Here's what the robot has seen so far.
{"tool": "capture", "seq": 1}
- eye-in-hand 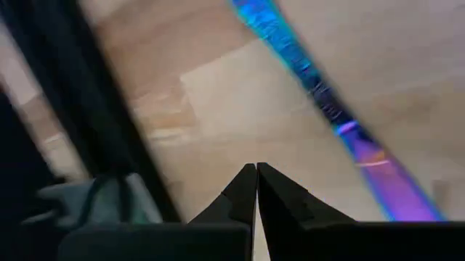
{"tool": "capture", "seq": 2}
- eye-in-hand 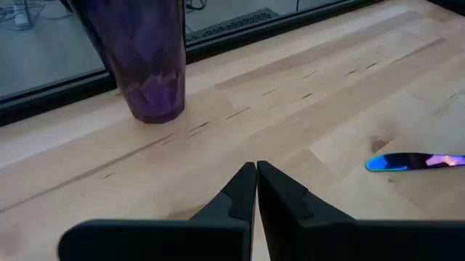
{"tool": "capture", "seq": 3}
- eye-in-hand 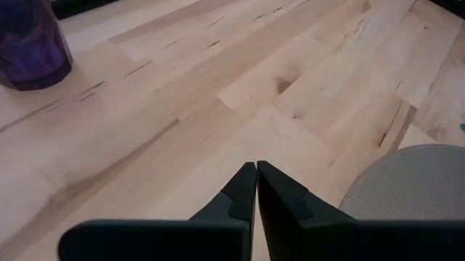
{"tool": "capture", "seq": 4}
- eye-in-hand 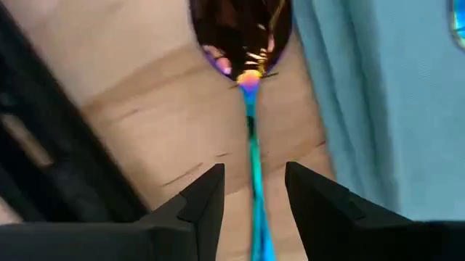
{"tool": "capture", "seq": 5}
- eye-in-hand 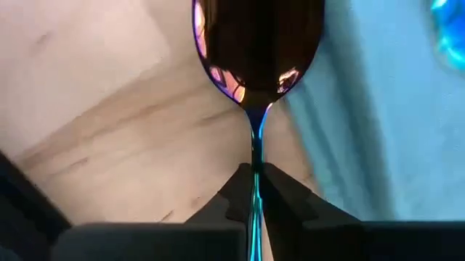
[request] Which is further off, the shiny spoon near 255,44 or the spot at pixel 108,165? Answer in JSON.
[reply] {"answer": "spot at pixel 108,165"}
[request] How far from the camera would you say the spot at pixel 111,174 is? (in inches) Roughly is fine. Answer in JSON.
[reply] {"answer_in": 5}
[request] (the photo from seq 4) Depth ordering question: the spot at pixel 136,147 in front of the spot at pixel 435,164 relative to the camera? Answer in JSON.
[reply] {"answer": false}
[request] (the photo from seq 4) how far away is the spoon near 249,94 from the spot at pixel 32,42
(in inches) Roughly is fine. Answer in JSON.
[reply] {"answer_in": 5}
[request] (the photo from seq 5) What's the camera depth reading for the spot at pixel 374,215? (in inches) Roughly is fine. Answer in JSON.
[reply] {"answer_in": 4}
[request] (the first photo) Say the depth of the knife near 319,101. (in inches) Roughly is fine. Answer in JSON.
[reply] {"answer_in": 4}
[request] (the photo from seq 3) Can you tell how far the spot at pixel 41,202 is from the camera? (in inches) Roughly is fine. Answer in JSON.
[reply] {"answer_in": 7}
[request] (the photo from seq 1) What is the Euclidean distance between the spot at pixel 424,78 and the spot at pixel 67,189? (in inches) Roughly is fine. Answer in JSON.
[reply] {"answer_in": 11}
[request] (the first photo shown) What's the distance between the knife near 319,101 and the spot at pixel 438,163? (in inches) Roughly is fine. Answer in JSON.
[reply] {"answer_in": 2}
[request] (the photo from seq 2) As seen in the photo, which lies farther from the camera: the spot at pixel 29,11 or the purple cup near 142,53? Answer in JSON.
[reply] {"answer": "spot at pixel 29,11"}
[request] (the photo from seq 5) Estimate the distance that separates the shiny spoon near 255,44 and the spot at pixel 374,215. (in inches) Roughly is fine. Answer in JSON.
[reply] {"answer_in": 4}
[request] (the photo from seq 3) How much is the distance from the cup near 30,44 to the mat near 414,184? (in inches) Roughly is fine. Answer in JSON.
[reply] {"answer_in": 14}
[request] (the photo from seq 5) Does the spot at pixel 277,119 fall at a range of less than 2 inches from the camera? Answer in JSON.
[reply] {"answer": false}
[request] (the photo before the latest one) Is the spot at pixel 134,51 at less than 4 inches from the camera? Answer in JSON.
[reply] {"answer": false}
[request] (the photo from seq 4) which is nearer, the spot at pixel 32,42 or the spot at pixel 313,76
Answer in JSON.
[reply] {"answer": "spot at pixel 313,76"}
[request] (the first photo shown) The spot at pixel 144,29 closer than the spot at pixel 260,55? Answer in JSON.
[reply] {"answer": false}
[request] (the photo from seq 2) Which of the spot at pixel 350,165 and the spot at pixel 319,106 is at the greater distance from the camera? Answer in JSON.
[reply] {"answer": "spot at pixel 319,106"}
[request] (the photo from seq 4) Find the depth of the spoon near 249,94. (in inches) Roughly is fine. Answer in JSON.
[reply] {"answer_in": 5}
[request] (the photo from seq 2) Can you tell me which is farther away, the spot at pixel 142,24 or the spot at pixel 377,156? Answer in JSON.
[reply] {"answer": "spot at pixel 377,156"}
